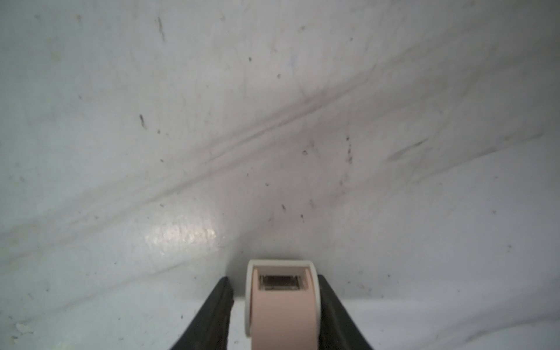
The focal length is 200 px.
camera-to-spot at (232, 110) distance (centimetres) = 7.7
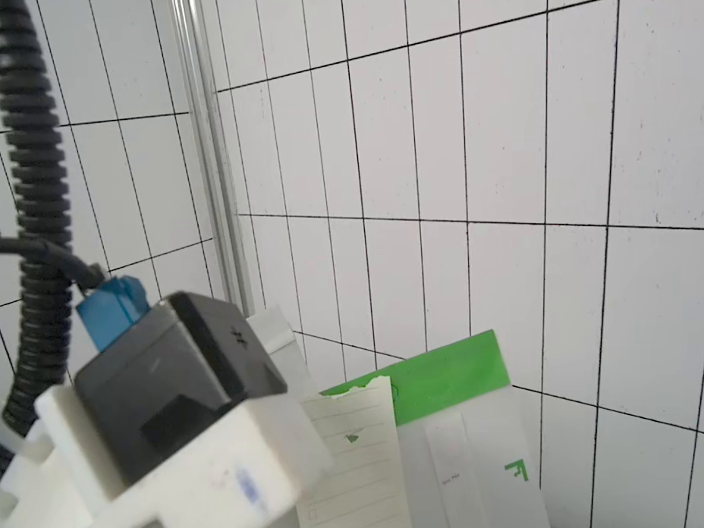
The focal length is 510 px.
camera-to-spot at (274, 464) distance (centimetres) = 8.8
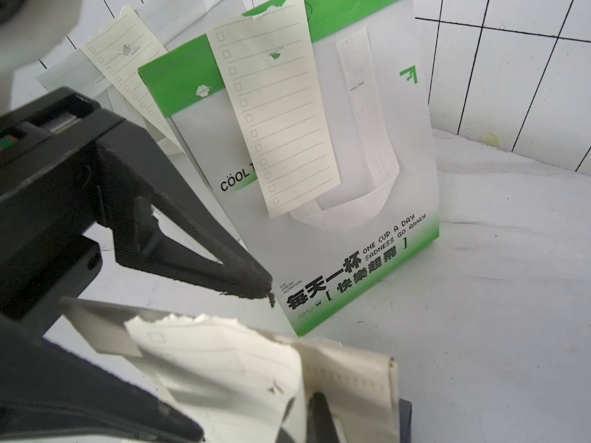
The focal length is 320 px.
camera-to-spot at (259, 124) distance (centimetres) = 23.8
